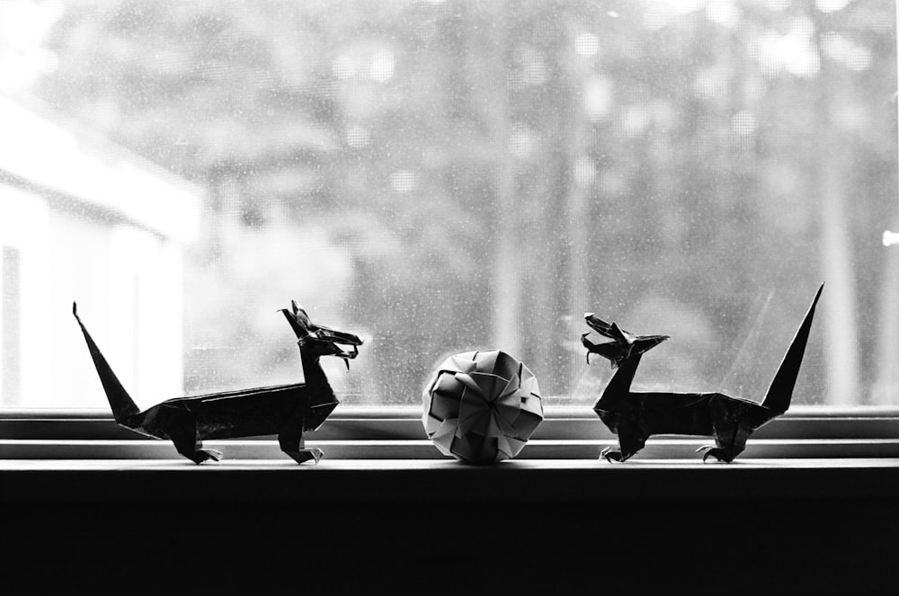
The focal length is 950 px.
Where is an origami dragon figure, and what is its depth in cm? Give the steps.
Position in the image: (242, 402)
Opposite edges: (115, 418), (355, 356)
Size in the image = √((355 − 115)² + (418 − 356)²) = 248 px
Physical size ≈ 13.5 cm
Distance from the camera = focal length × physical size ÷ size in the image = 950 × 13.5 ÷ 248 = 51.7 cm
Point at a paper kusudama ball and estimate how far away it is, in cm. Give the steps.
Position in the image: (482, 406)
Opposite edges: (423, 422), (539, 391)
Size in the image = √((539 − 423)² + (422 − 391)²) = 120 px
Physical size ≈ 6.4 cm
Distance from the camera = focal length × physical size ÷ size in the image = 950 × 6.4 ÷ 120 = 50.7 cm
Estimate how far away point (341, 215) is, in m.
0.588
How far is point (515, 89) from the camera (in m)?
0.591
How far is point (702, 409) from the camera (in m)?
0.519
